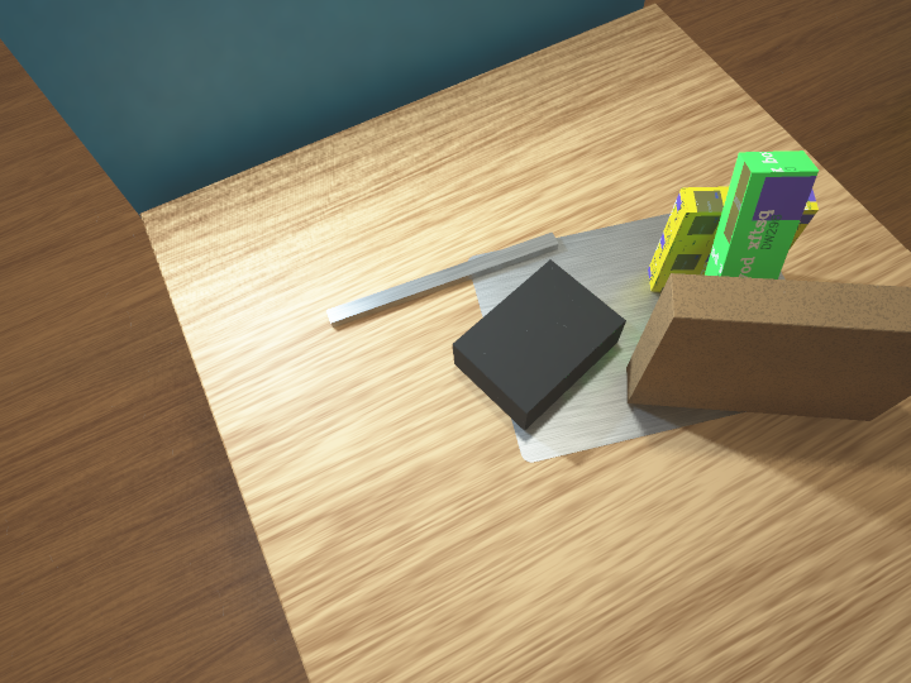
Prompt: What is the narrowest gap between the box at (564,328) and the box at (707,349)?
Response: 2.7 centimeters

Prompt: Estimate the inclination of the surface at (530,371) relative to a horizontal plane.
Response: 0 degrees

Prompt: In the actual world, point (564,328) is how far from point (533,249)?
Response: 13.8 centimeters

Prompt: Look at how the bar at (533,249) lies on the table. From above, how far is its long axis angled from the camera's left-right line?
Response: 21 degrees

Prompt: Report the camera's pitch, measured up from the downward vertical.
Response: 26 degrees

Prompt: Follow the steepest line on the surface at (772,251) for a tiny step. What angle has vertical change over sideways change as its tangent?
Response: 69 degrees

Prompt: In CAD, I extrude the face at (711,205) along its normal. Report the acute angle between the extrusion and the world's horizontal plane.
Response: 88 degrees

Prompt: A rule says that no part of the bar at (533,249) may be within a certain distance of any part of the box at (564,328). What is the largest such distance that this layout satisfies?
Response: 4.0 centimeters

